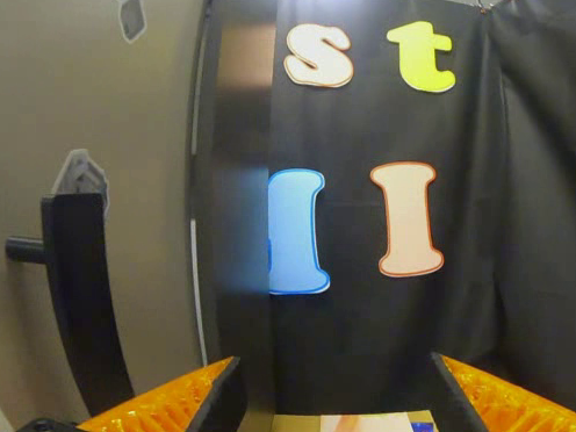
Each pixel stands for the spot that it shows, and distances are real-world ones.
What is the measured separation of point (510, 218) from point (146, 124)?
89.1cm

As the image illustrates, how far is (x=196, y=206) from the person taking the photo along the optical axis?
12.55 inches

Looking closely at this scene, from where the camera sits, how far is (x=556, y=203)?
66.3 centimetres

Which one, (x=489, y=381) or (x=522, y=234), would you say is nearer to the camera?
(x=489, y=381)

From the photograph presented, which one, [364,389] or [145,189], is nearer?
[145,189]

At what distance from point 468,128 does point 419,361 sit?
74.9cm

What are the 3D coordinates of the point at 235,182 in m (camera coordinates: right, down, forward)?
(-0.059, -0.041, 0.407)

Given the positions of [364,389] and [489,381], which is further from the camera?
[364,389]

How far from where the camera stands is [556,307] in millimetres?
629

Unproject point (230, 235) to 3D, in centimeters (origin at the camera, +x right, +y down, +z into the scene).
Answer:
(-6.1, 2.3, 38.6)

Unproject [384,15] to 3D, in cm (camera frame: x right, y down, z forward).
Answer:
(27.3, -68.5, 92.8)

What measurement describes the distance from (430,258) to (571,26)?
75.9cm

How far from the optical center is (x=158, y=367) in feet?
0.779

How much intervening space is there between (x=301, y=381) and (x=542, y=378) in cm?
58.8

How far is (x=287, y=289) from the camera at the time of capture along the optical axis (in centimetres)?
79.5

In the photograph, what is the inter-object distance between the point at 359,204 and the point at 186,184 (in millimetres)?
618

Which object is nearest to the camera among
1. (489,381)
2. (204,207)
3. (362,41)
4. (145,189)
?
(489,381)

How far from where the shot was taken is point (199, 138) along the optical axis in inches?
12.34

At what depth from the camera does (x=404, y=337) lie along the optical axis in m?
0.872

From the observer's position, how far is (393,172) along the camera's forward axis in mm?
881

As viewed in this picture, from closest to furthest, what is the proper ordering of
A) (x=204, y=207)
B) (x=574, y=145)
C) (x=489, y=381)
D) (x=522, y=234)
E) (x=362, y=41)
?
(x=489, y=381) < (x=204, y=207) < (x=574, y=145) < (x=522, y=234) < (x=362, y=41)

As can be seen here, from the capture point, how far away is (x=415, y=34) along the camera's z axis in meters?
0.924

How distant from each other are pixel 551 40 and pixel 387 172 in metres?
0.590
